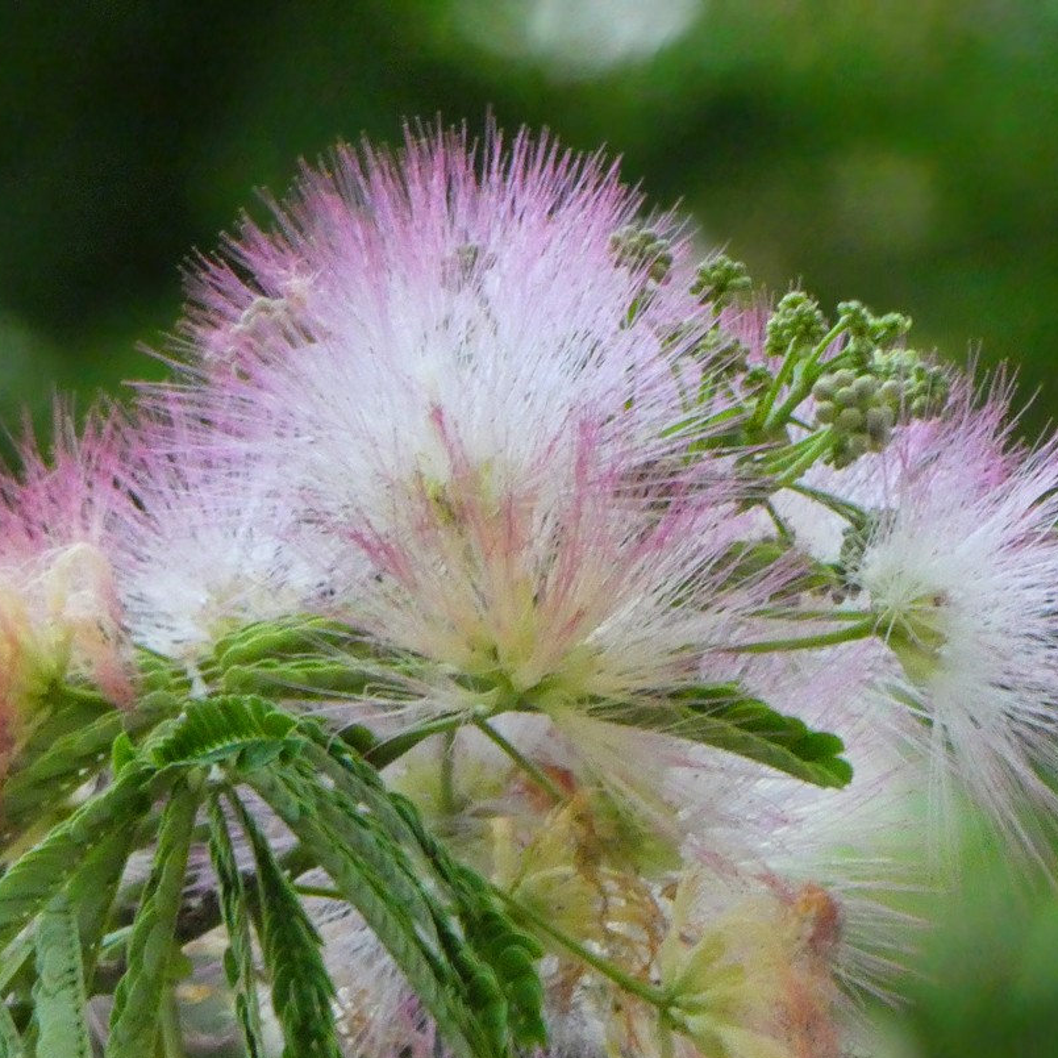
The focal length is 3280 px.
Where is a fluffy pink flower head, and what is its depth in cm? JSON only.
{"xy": [483, 415], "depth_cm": 34.2}
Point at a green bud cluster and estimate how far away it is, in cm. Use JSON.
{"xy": [871, 402], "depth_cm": 34.8}
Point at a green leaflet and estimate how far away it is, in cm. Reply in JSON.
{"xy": [409, 937], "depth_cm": 32.0}
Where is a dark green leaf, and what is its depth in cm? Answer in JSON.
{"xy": [309, 1052], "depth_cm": 32.2}
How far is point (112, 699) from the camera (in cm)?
34.3
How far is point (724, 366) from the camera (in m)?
0.35
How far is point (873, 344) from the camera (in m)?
0.36
